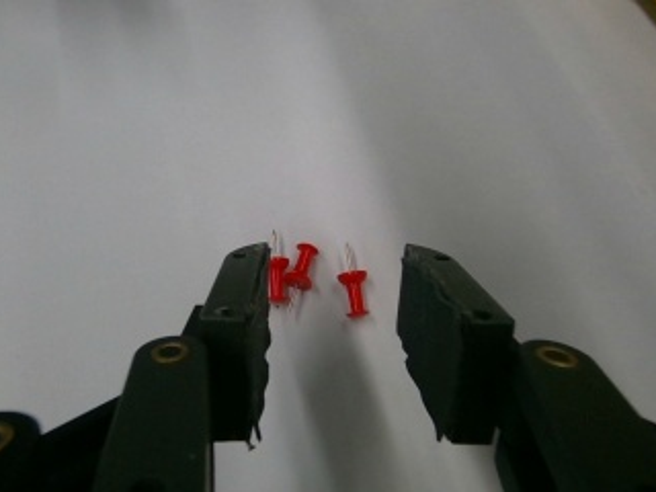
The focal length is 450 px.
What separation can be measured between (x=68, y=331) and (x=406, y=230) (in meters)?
0.111

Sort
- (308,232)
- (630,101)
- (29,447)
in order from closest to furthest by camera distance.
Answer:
(29,447) < (308,232) < (630,101)

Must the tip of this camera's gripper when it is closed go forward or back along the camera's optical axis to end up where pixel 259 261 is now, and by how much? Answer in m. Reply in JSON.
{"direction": "back", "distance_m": 0.021}

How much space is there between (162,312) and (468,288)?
0.306 ft

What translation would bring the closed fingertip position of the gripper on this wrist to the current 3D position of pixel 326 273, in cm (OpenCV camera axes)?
(0.0, 0.2, 2.8)

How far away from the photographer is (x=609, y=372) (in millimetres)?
132

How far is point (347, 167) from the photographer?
6.15 inches

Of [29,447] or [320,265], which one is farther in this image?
[320,265]

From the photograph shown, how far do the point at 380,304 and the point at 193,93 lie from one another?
0.347ft

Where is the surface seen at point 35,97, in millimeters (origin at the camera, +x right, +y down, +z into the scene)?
(-114, -58, 164)

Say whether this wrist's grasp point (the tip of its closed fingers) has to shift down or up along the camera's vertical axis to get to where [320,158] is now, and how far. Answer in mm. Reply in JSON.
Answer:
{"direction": "up", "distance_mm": 37}

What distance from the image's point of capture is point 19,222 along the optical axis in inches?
5.67

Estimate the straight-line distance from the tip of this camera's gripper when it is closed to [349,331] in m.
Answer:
0.029

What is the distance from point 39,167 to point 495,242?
0.160 meters

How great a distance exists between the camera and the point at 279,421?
124 millimetres

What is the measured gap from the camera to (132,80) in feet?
0.554

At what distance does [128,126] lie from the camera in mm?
160

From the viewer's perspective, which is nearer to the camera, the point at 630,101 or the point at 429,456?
the point at 429,456

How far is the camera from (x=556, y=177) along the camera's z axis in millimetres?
157

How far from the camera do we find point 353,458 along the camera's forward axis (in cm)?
12.1

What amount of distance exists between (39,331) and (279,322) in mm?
74

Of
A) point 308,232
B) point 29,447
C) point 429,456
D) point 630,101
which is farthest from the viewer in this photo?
point 630,101

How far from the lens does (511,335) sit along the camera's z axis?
71 mm

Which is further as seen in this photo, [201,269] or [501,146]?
[501,146]

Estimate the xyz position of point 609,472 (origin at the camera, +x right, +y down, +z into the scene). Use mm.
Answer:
(30, 24, 50)

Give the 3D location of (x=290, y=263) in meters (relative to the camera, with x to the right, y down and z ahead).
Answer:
(-0.012, 0.006, 0.142)
